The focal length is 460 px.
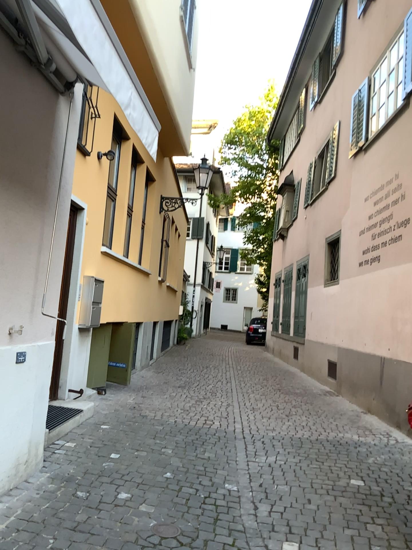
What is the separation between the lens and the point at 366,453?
465cm

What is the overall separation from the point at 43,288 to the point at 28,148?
100 centimetres

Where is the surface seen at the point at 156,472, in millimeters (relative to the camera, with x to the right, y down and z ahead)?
(-399, 1674, 3754)

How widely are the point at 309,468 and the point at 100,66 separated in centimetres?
377

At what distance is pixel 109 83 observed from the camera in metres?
2.30

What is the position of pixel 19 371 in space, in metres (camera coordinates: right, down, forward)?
(-1.27, 0.70, 3.13)

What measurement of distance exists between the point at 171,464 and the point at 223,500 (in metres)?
0.71

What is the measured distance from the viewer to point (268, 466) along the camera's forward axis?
420 cm

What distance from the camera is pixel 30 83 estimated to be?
9.80 ft

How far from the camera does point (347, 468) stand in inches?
167

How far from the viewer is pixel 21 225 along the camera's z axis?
3062 mm

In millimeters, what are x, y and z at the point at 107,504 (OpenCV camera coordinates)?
(-659, 1587, 3072)

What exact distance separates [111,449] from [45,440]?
582 millimetres

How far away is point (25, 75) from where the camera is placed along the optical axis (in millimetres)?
2930

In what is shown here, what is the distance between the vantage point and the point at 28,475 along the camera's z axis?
329 cm

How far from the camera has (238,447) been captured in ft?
15.1
